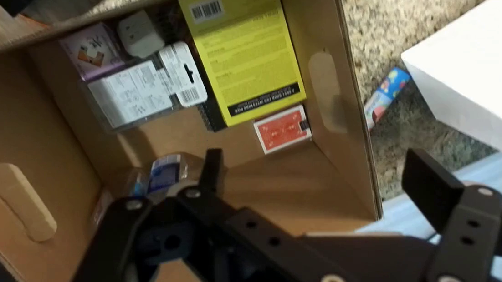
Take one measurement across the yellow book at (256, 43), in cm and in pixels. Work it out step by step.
Real size: about 13.8 cm
Endpoints: (202, 63), (288, 33)
Size in pixels = sqrt((288 - 202)^2 + (63 - 33)^2) = 91 px
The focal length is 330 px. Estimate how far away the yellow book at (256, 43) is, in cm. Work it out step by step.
Depth = focal length * real size / size in pixels = 330 * 13.8 / 91 = 50.0 cm
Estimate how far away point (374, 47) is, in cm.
58.5
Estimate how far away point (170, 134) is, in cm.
58.2
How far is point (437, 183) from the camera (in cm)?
13.2
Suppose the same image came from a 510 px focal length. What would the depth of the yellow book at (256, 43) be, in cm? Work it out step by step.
Depth = focal length * real size / size in pixels = 510 * 13.8 / 91 = 77.3 cm
